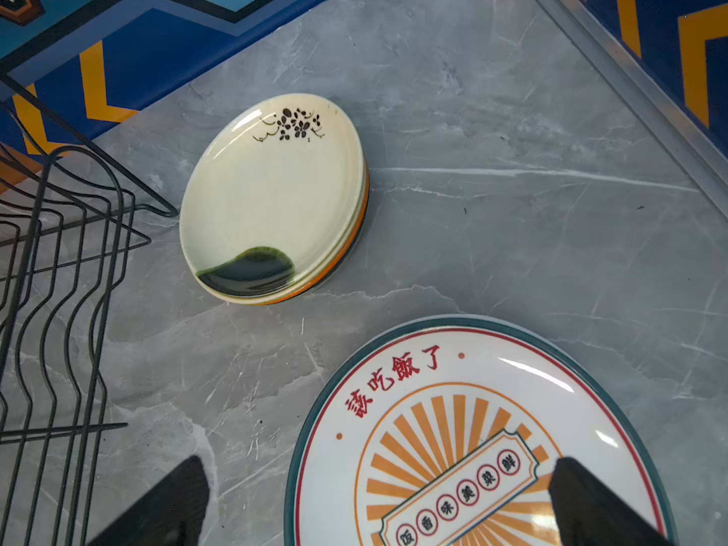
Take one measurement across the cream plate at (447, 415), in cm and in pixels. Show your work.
Physical size ≈ 17.1 cm
Edges: (294, 454), (647, 454)
Size in pixels = 647 − 294 = 353 px
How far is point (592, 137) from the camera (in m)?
0.24
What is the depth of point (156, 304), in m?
0.29
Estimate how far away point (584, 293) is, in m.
0.22
